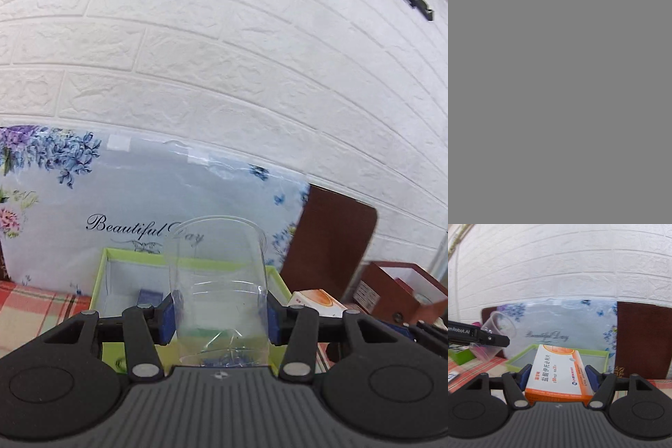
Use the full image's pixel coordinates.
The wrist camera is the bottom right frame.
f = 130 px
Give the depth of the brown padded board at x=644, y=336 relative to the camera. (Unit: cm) about 32.4 cm
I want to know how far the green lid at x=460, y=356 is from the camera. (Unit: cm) about 49.9 cm
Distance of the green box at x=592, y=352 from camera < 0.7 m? yes
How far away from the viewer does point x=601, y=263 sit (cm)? about 33.4 cm
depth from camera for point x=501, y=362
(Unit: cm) about 54.7 cm
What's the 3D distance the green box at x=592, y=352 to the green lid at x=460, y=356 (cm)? about 62.0 cm
